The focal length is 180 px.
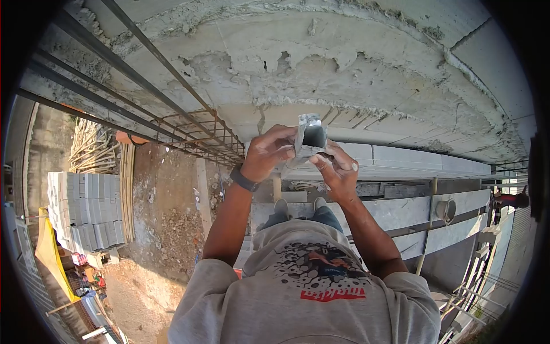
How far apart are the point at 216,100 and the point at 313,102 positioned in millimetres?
267

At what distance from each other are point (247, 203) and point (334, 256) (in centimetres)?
24.0

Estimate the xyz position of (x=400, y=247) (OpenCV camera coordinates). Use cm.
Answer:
(128.3, 73.1, 134.9)

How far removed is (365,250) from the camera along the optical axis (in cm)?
35.6

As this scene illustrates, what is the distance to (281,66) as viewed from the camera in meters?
0.31

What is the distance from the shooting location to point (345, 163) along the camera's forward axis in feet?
1.02

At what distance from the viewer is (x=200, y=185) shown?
0.99 m

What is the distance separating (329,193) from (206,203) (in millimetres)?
849

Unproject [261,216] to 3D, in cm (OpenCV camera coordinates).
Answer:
(-10.6, 32.7, 137.6)

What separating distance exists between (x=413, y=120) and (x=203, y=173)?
1072 millimetres

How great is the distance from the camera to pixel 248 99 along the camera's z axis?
429 mm

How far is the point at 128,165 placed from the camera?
3.19 metres

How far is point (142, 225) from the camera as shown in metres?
3.13

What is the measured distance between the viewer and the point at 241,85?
0.36 meters

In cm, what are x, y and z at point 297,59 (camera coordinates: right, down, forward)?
(4.1, -21.8, 27.6)

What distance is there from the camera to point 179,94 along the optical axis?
0.36 m

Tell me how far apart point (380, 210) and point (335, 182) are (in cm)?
136.4
